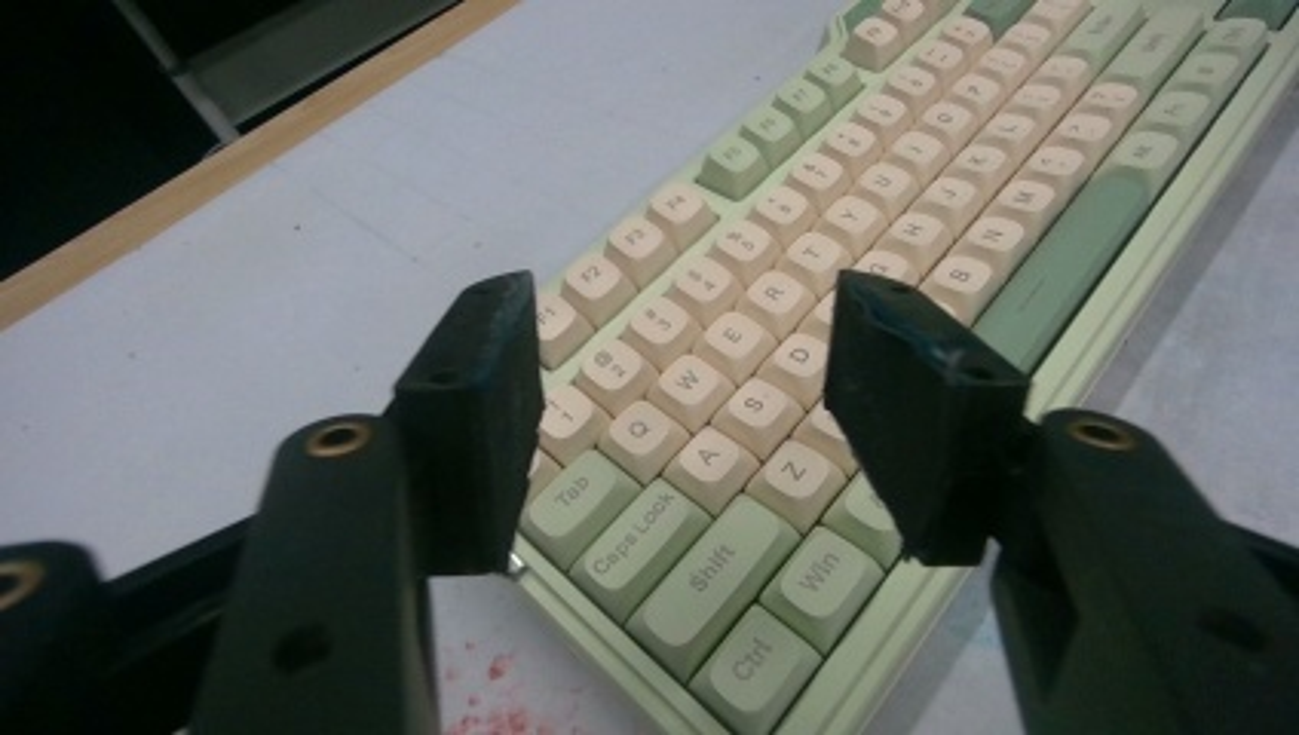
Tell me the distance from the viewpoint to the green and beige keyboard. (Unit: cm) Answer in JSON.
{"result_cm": 15.5}

